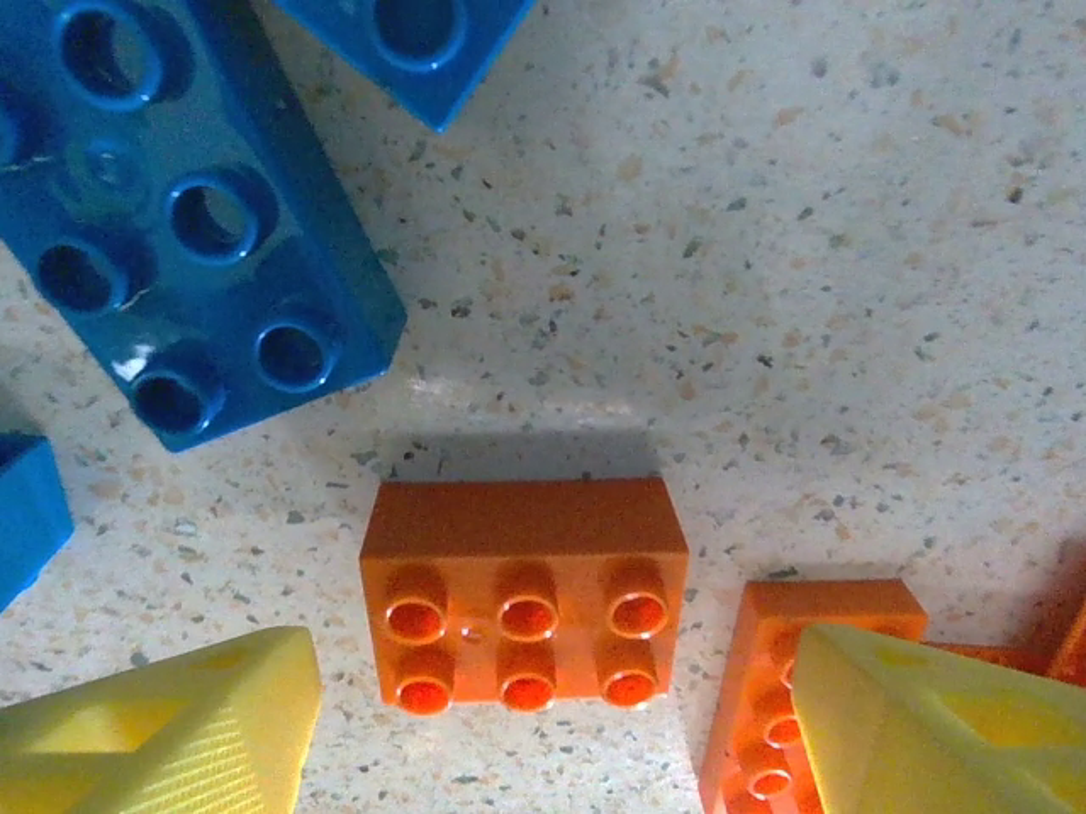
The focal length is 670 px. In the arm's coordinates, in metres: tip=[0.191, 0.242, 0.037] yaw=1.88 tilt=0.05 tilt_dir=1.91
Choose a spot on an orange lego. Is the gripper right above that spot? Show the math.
Orange lego: at (523, 594)
Spot straight below the gripper: (553, 632)
Offset right in the picture ≈ -0.004 m
Offset up in the picture ≈ 0.008 m
Picture right, in the arm's axes = (cos(yaw), sin(yaw)) = (cos(1.88), sin(1.88)) = (-0.304, 0.953)
Picture up, in the arm's axes = (-sin(yaw), cos(yaw)) = (-0.953, -0.304)
Move = offset right · picture right + offset up · picture up = -0.004 · (-0.304, 0.953) + 0.008 · (-0.953, -0.304) = (-0.006, -0.006) m
Goal = tip + move = (0.191, 0.242) + (-0.006, -0.006) = (0.185, 0.236) m
Distance to move = √((-0.006)² + (-0.006)²) = 0.008 m
Lined up (within 0.02 m)? 0.008 < 0.02, so yes
